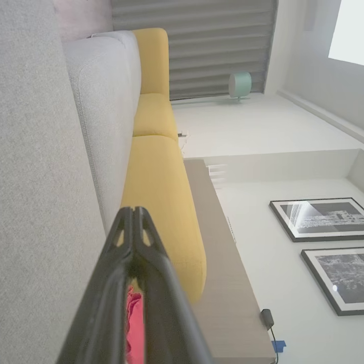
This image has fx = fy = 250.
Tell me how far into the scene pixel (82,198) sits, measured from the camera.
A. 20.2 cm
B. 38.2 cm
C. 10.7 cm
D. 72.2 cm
B
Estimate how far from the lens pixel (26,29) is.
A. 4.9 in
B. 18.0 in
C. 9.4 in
C
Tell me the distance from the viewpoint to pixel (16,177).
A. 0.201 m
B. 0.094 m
A
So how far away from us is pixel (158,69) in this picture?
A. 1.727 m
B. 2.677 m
B
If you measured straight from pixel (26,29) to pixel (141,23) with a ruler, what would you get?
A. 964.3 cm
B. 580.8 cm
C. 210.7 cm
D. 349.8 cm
D
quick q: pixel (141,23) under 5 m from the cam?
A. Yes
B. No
A
